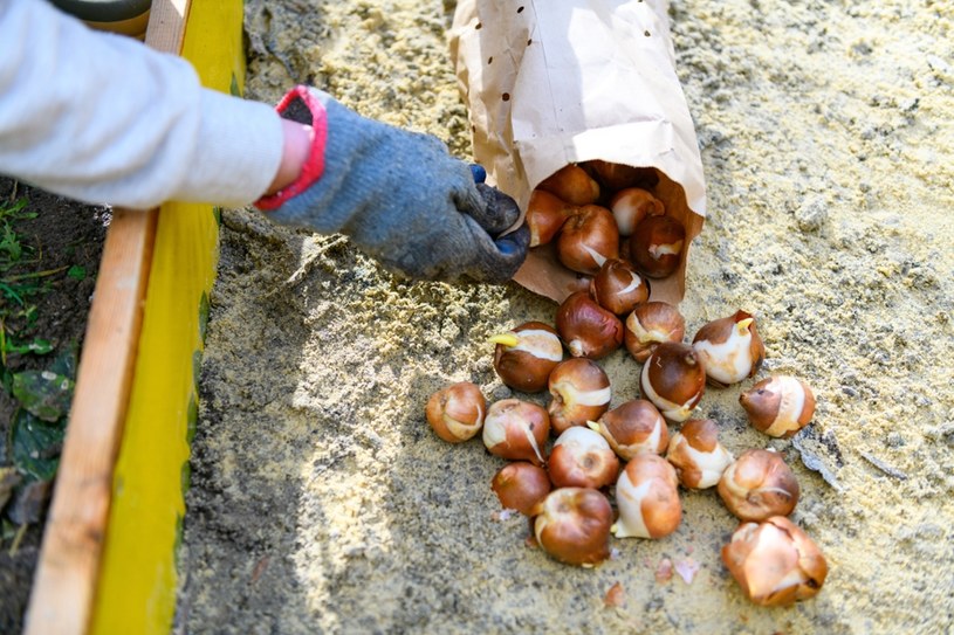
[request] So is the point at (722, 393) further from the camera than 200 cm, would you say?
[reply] Nope.
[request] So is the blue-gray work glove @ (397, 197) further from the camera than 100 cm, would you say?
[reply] Nope.
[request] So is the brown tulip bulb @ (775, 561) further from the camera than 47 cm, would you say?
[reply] Yep.
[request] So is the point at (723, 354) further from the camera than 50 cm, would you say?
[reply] Yep.
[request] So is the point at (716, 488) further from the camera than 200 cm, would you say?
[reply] Nope.
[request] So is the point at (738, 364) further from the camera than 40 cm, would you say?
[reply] Yep.
